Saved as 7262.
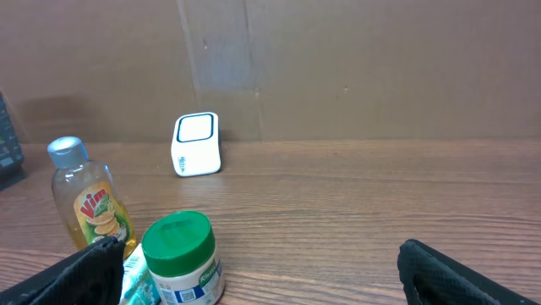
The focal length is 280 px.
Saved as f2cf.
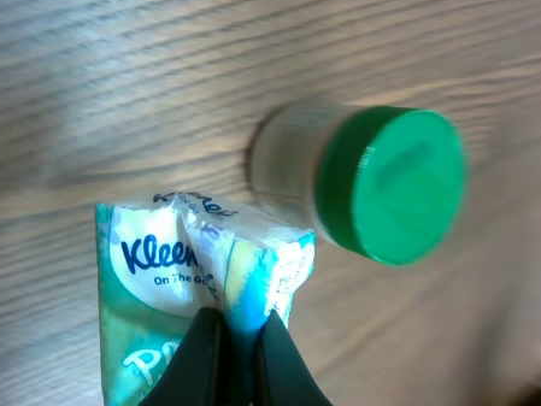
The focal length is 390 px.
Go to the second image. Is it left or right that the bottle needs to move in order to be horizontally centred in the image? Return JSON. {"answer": "left"}
